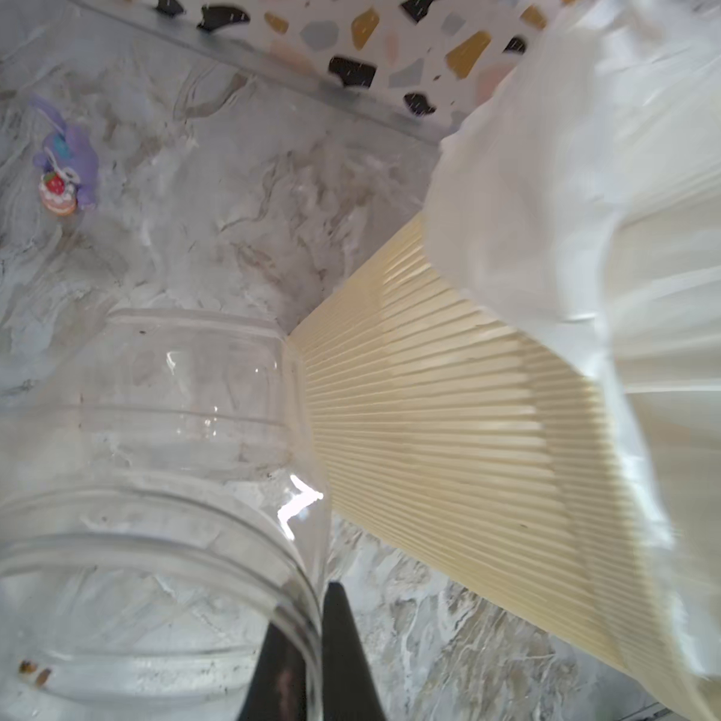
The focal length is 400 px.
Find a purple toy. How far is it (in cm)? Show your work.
Position in the image: (66, 158)
Edges: (33, 156), (96, 153)
Apparent size = sqrt((96 - 33)^2 + (156 - 153)^2) = 63 px
True size ≈ 4.9 cm
Depth = focal length * true size / apparent size = 400 * 4.9 / 63 = 31.1 cm
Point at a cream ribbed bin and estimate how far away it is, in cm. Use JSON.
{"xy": [459, 424], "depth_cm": 17.3}
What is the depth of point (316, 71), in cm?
44.9
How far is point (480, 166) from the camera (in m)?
0.139
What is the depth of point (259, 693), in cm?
6.4
